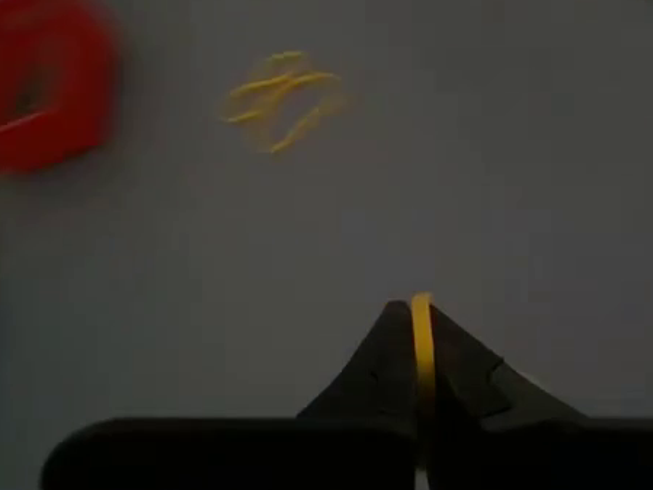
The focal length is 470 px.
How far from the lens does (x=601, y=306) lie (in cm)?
22.1

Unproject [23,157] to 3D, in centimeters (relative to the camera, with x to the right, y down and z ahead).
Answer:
(-22.7, -6.6, 37.7)

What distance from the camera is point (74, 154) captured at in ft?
1.28

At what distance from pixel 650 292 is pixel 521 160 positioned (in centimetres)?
9.7

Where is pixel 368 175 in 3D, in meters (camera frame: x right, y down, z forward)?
(0.027, -0.043, 0.294)

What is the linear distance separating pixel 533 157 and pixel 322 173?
129 millimetres

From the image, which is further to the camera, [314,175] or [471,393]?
[314,175]

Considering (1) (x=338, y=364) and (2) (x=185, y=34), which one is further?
(2) (x=185, y=34)

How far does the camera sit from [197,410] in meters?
0.28

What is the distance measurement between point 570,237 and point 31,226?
382 millimetres

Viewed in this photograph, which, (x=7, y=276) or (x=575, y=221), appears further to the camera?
(x=7, y=276)

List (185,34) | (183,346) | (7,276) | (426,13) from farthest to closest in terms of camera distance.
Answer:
(185,34), (7,276), (426,13), (183,346)

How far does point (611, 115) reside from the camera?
25.2cm

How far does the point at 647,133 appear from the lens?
24.2 centimetres

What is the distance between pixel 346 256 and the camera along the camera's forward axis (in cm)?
27.9

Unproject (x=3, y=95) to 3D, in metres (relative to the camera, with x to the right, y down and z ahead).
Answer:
(-0.278, -0.130, 0.432)

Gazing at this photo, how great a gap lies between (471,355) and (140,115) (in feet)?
1.22

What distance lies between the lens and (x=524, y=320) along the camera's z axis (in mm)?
232

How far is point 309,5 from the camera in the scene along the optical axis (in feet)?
1.20

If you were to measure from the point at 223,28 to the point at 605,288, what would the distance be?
34.0 cm

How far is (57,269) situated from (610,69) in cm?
39.0

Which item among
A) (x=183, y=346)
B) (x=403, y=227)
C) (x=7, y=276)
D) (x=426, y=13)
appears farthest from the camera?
(x=7, y=276)

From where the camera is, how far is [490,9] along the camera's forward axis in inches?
12.05
